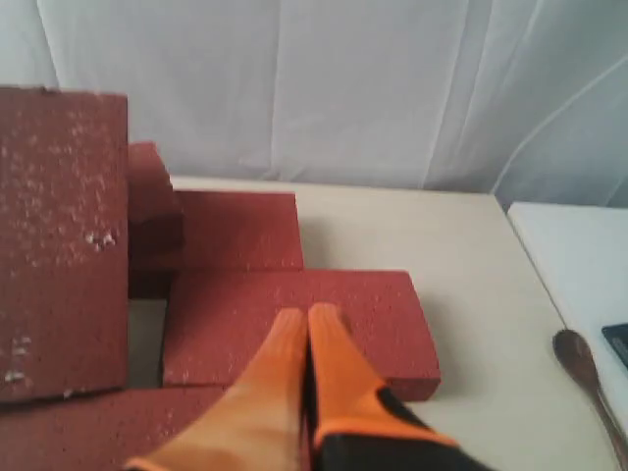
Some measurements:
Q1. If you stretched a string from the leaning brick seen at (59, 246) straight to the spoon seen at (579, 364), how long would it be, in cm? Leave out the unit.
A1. 48.3

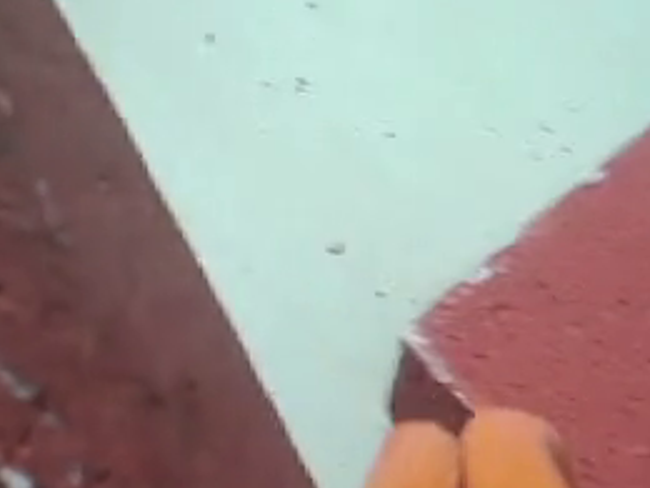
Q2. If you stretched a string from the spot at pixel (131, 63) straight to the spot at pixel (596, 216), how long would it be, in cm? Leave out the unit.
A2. 15.9

